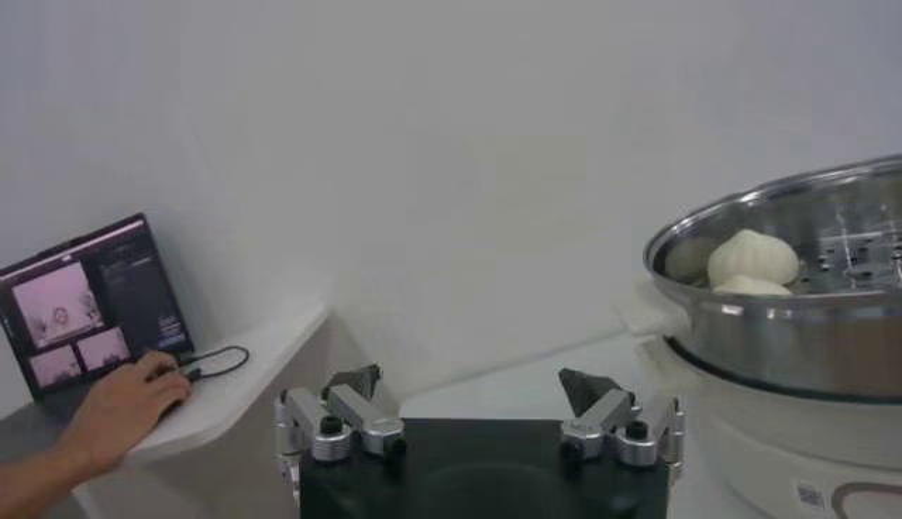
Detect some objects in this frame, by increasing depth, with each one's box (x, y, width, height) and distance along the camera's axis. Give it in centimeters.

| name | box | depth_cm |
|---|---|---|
| metal steamer pot | [644, 155, 258, 248] | 27.2 |
| white electric cooker | [617, 155, 285, 364] | 30.2 |
| white steamed bun | [715, 275, 77, 20] | 37.8 |
| white steamed bun | [708, 230, 91, 56] | 43.9 |
| black laptop | [0, 214, 193, 206] | 80.9 |

